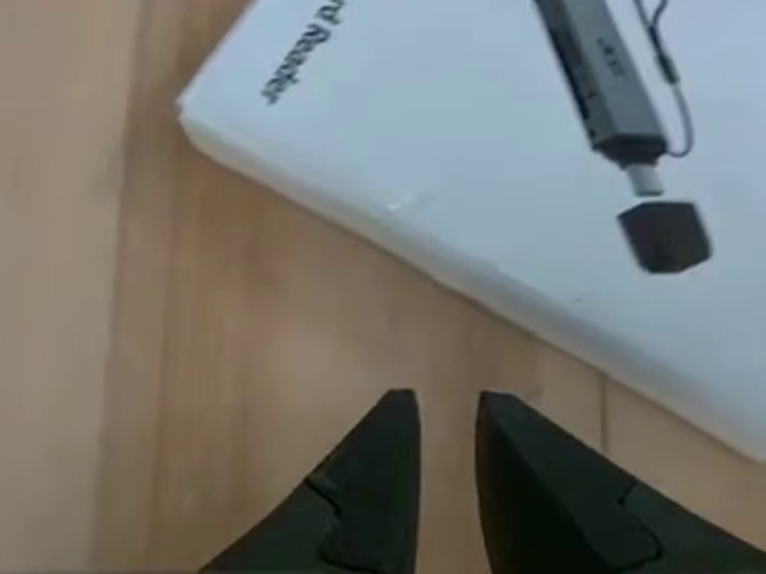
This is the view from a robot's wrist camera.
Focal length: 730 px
The white flat box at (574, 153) is the target. How far do I shift sideways and vertically to align? (in cm) Return JSON. Count right and up as positive. -> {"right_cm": 1.9, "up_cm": 3.7}
I need the approach-axis distance from the fingertips to the white flat box. (in cm) Return JSON. -> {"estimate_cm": 2.4}
